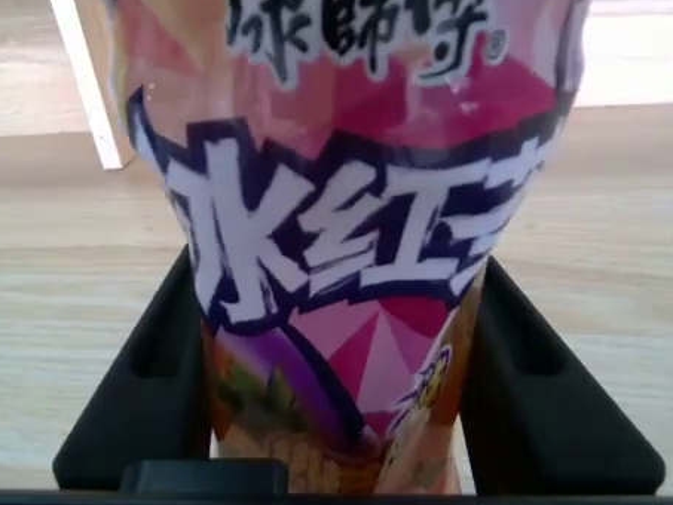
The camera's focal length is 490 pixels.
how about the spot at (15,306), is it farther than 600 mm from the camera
No.
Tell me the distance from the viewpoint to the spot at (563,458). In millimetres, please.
Around 68 mm.
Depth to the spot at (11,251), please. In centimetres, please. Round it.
Around 29 cm.
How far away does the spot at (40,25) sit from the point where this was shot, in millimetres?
Around 419 mm.
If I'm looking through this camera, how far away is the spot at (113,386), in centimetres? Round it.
Around 7 cm.
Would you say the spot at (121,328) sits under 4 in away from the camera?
No.
